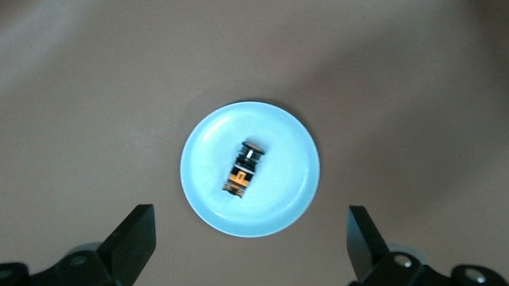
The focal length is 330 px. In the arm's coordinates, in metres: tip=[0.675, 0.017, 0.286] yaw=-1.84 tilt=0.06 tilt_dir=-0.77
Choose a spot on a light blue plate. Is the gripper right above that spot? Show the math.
Light blue plate: at (281, 189)
Spot straight below the gripper: (259, 138)
Offset right in the picture ≈ 0.030 m
Offset up in the picture ≈ -0.072 m
Picture right, in the arm's axes = (cos(yaw), sin(yaw)) = (cos(-1.84), sin(-1.84)) = (-0.266, -0.964)
Picture up, in the arm's axes = (-sin(yaw), cos(yaw)) = (0.964, -0.266)
Move = offset right * picture right + offset up * picture up = 0.030 * (-0.266, -0.964) + (-0.072) * (0.964, -0.266) = (-0.077, -0.010) m
New position = tip + move = (0.675, 0.017) + (-0.077, -0.010) = (0.598, 0.007) m
Length of the move = sqrt((-0.077)^2 + (-0.010)^2) = 0.078 m
Lined up (within 0.02 m)? 0.078 >= 0.02, so no
